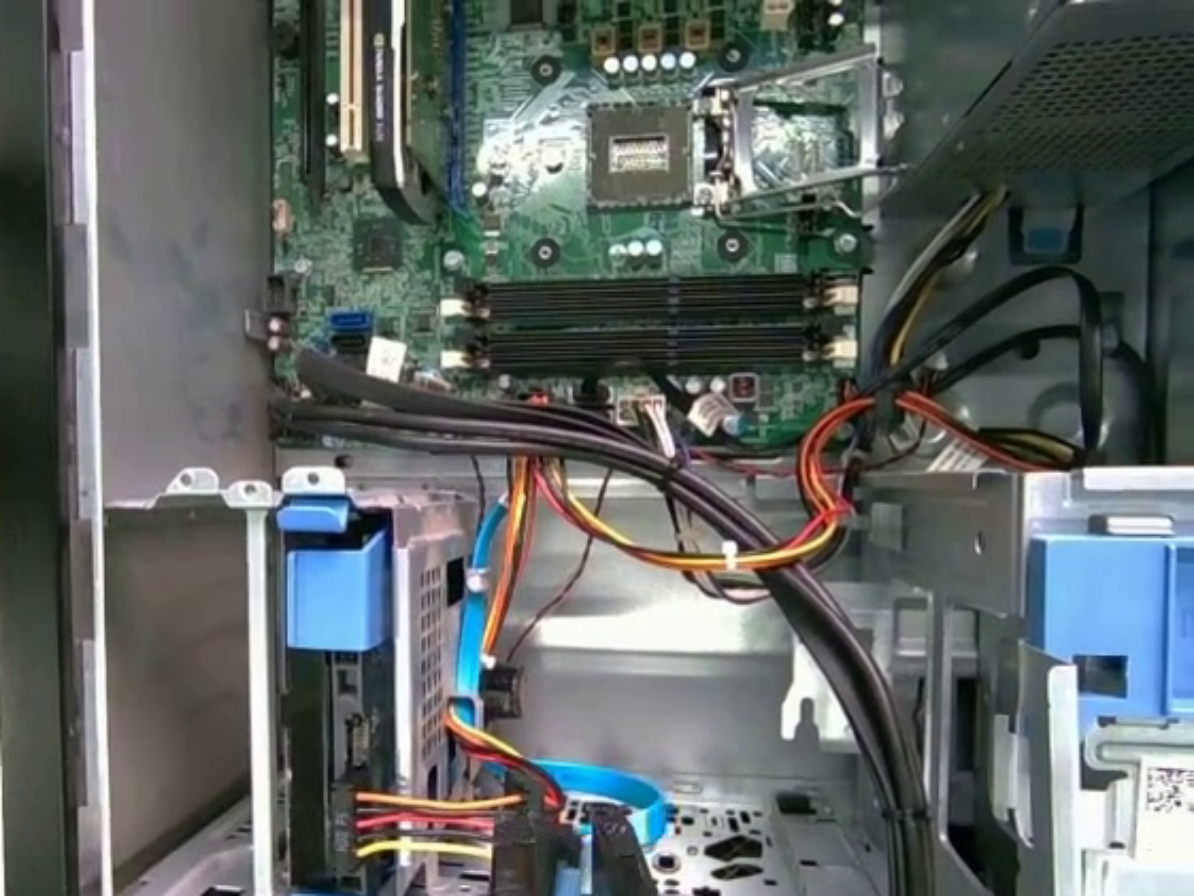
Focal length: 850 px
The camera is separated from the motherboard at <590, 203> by 13.5 inches.
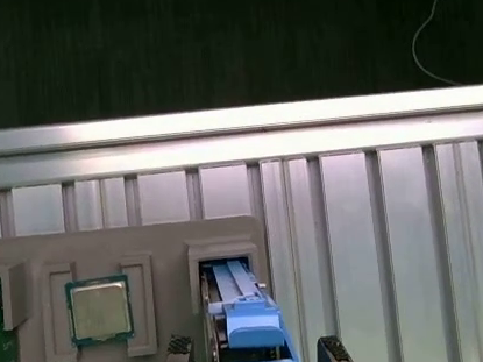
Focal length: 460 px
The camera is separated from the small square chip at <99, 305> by 10.5 inches.
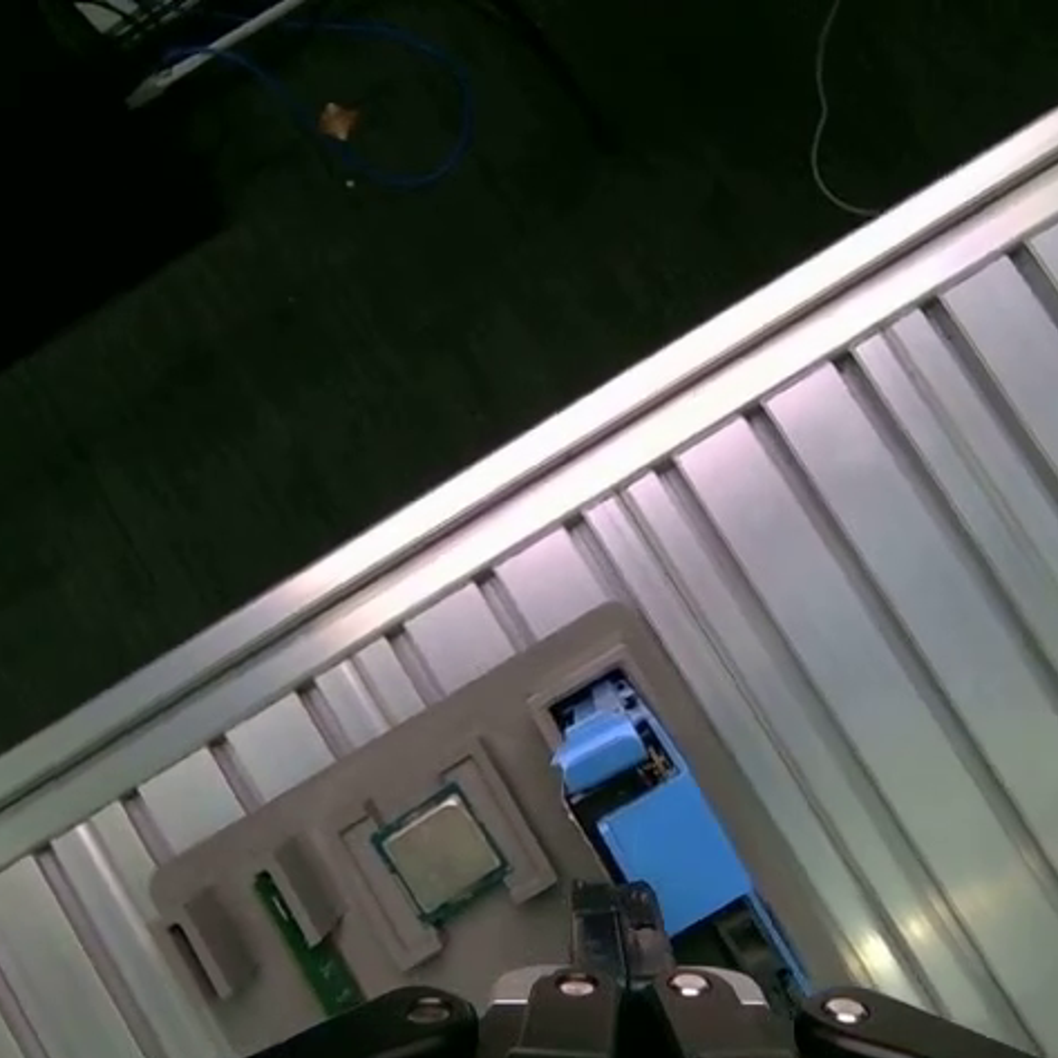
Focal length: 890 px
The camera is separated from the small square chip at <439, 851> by 12.1 inches.
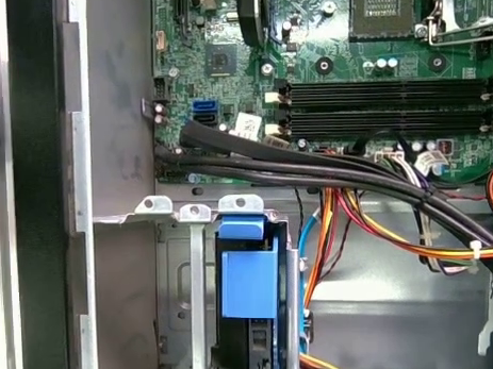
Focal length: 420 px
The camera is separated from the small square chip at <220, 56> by 11.6 inches.
